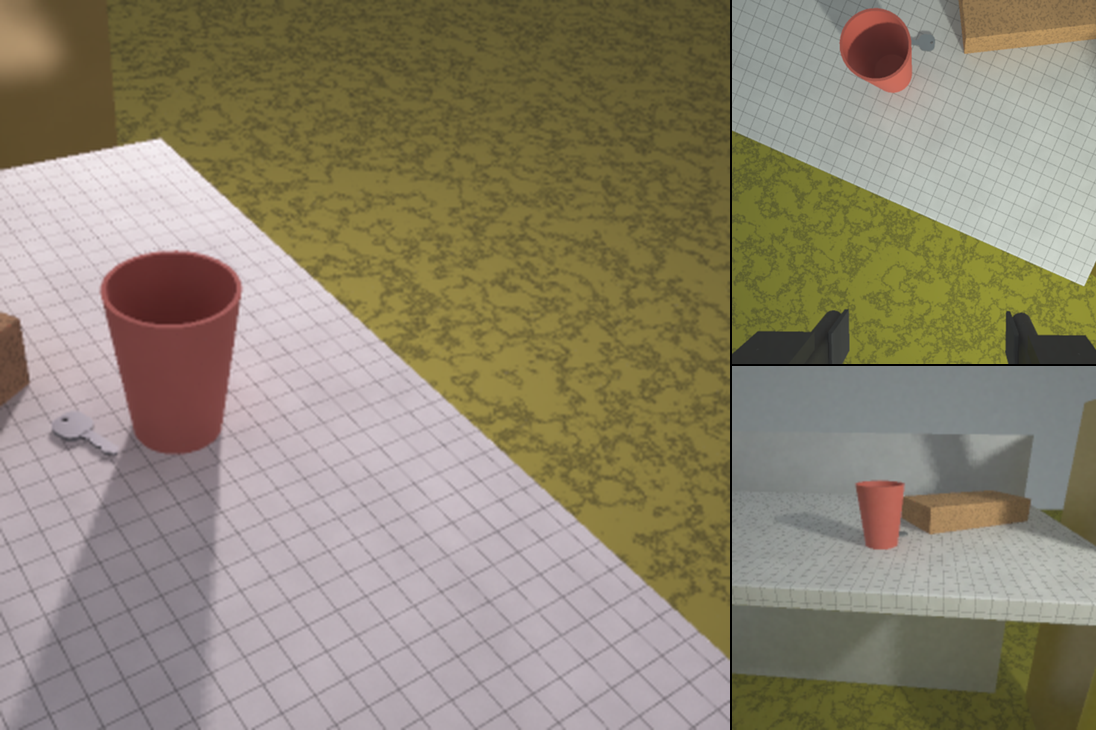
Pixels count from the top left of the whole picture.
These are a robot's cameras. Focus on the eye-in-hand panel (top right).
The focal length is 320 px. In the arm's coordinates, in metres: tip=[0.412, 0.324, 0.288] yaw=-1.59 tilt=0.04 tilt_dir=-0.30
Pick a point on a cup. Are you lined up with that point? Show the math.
Cup: pixel (878, 49)
Going straight down, the gripper lands at: (944, 213)
Offset right in the picture ≈ -0.087 m
Offset up in the picture ≈ 0.220 m
Picture right, in the arm's axes = (cos(yaw), sin(yaw)) = (cos(-1.59), sin(-1.59)) = (-0.019, -1.000)
Picture up, in the arm's axes = (-sin(yaw), cos(yaw)) = (1.000, -0.019)
Move = offset right × picture right + offset up × picture up = -0.087 × (-0.019, -1.000) + 0.220 × (1.000, -0.019) = (0.222, 0.083) m
New position = tip + move = (0.412, 0.324) + (0.222, 0.083) = (0.634, 0.407) m
Length of the move = √(0.222² + 0.083²) = 0.237 m
Lined up (within 0.02 m)? 0.237 ≥ 0.02, so no
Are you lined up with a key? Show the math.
Key: pixel (924, 42)
Going straight down, the gripper lands at: (944, 213)
Offset right in the picture ≈ -0.028 m
Offset up in the picture ≈ 0.239 m
Picture right, in the arm's axes = (cos(yaw), sin(yaw)) = (cos(-1.59), sin(-1.59)) = (-0.019, -1.000)
Picture up, in the arm's axes = (-sin(yaw), cos(yaw)) = (1.000, -0.019)
Move = offset right × picture right + offset up × picture up = -0.028 × (-0.019, -1.000) + 0.239 × (1.000, -0.019) = (0.240, 0.023) m
New position = tip + move = (0.412, 0.324) + (0.240, 0.023) = (0.652, 0.347) m
Length of the move = √(0.240² + 0.023²) = 0.241 m
Lined up (within 0.02 m)? 0.241 ≥ 0.02, so no
